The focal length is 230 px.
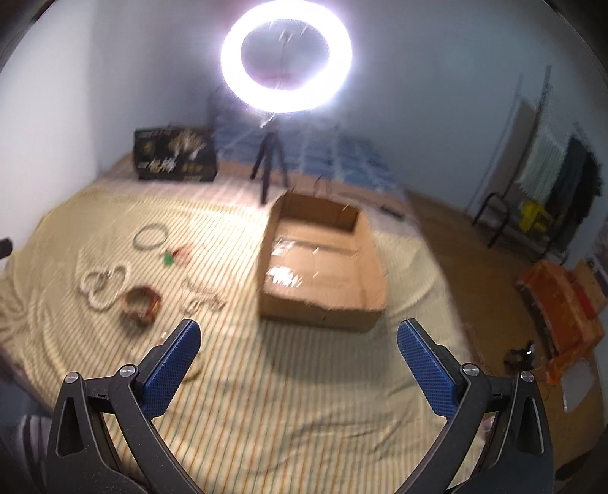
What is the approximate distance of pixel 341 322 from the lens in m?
0.288

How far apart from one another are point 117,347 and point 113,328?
1.22 inches

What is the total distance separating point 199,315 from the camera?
0.287m

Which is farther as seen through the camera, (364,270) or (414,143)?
(414,143)

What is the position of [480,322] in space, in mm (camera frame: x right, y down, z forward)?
(844, 325, 811)

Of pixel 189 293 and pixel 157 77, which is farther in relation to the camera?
pixel 157 77

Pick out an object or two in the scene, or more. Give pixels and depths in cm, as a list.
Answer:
- box [322,266]: 39.5 cm

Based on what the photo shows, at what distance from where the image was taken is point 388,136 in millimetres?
1539

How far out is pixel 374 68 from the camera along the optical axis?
1.208 metres

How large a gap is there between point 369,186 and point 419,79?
1.272 meters

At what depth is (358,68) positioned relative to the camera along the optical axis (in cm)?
123.4

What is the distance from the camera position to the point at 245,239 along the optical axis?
420mm

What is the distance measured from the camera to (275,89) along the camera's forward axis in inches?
15.86

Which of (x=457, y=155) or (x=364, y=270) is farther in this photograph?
(x=457, y=155)

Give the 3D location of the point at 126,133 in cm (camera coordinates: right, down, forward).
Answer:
(-59.2, -40.6, 56.0)

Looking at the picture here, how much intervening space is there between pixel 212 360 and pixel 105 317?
17.8cm

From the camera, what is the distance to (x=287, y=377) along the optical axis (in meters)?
0.250

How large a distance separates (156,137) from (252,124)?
2.545 feet
